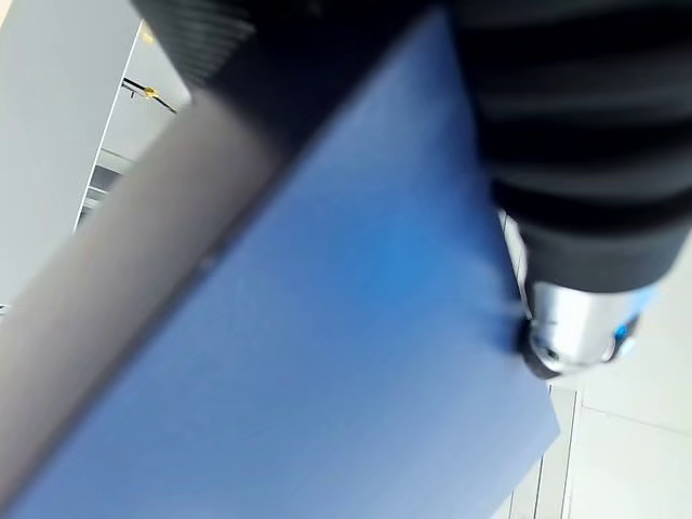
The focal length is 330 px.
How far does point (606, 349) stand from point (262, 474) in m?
0.078

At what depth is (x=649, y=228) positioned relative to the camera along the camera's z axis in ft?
0.149

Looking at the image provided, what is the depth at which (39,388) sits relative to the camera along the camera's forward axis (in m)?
0.048

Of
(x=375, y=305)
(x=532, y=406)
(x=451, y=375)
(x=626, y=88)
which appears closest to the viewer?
(x=626, y=88)

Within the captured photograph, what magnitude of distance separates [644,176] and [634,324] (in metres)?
0.047

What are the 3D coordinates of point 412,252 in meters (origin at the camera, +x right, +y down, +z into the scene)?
(0.011, -0.003, 0.060)

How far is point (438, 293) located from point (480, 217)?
17 millimetres

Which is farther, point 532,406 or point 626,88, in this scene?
point 532,406

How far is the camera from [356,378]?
0.218 feet

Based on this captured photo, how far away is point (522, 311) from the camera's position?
0.085 meters

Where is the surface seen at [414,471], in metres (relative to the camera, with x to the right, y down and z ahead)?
(0.016, 0.055, 0.088)

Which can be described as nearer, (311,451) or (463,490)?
(311,451)

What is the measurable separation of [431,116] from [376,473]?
7.5 centimetres

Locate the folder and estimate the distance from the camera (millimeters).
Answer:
[323, 356], 60 millimeters

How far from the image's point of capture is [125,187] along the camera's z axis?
0.065m

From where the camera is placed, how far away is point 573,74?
37mm

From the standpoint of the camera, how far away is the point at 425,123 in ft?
0.165

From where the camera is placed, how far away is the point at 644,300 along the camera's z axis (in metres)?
0.063

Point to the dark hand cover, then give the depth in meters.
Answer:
(573, 140), 0.042 meters
